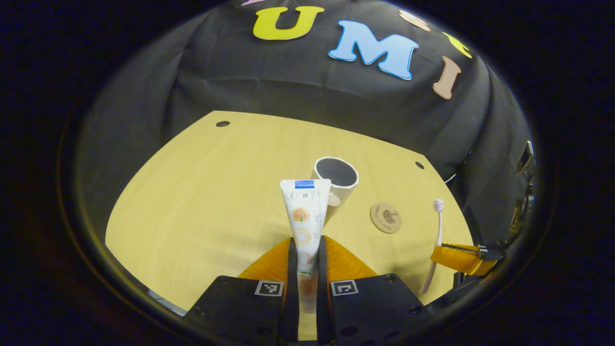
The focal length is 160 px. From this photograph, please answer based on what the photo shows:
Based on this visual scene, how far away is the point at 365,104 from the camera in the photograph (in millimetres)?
594

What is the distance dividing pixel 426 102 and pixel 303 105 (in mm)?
608

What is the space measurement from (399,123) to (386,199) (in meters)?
0.497

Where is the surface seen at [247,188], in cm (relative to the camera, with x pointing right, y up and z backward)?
(-13.2, -2.4, -32.5)

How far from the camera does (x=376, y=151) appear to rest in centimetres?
59.5

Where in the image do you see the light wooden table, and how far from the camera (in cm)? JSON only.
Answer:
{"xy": [202, 192], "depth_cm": 28.7}

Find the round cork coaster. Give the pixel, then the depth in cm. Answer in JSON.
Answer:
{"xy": [386, 217], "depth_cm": 33.5}

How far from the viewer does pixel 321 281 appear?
7.4 cm

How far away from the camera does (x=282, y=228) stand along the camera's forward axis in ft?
0.898

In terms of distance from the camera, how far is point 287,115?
2.282 ft

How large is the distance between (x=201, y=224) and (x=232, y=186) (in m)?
0.121

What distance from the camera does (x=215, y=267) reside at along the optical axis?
0.595 feet

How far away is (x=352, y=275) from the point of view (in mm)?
77

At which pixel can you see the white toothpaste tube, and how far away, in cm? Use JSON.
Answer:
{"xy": [304, 208], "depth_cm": 10.9}

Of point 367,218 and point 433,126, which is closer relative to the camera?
point 367,218

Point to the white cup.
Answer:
(336, 180)

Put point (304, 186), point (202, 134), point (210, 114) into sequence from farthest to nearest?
point (210, 114) > point (202, 134) > point (304, 186)

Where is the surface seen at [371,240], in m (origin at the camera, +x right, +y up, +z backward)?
(0.137, -0.150, -0.285)

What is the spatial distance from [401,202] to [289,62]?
769 millimetres

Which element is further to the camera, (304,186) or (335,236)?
(335,236)

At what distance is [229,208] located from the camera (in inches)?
10.93
